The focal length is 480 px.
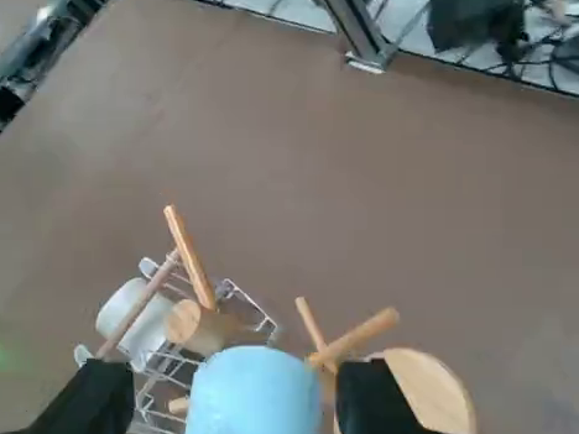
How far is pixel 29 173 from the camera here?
131.8 centimetres

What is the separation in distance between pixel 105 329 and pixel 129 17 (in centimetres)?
118.0

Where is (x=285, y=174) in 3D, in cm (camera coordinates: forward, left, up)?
(76.4, 0.8, 6.7)

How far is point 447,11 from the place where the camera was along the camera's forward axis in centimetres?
66.5

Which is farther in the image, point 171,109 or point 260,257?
point 171,109

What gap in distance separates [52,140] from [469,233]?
3.941ft

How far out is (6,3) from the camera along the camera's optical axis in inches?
98.64

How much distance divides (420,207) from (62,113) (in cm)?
118.2

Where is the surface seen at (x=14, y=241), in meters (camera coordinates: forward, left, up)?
(1.174, 0.697, -0.063)

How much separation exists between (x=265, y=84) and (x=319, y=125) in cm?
19.1

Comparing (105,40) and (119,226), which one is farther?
(105,40)

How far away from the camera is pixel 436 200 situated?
601 millimetres

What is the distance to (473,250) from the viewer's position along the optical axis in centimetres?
54.8

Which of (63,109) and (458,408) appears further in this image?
(63,109)

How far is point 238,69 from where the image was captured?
97.8 cm

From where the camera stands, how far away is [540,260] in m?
0.506

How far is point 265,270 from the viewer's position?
0.696 metres

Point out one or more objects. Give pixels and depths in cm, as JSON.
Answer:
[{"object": "blue cup", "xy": [250, 430], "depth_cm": 21.8}]
